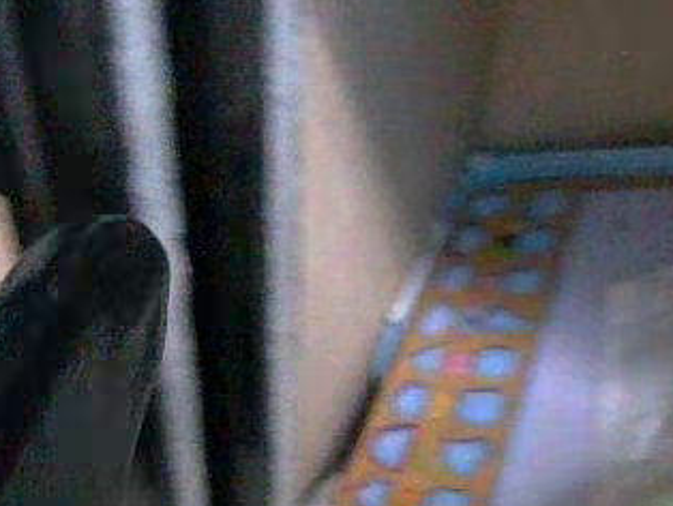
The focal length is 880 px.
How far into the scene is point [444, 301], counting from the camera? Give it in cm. 64.3 centimeters
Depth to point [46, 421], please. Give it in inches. 2.8 inches
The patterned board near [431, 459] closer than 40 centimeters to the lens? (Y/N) N
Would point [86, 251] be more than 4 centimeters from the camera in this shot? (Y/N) Y
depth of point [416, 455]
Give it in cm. 56.0 centimeters
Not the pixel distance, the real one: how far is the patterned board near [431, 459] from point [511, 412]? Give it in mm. 58 millimeters
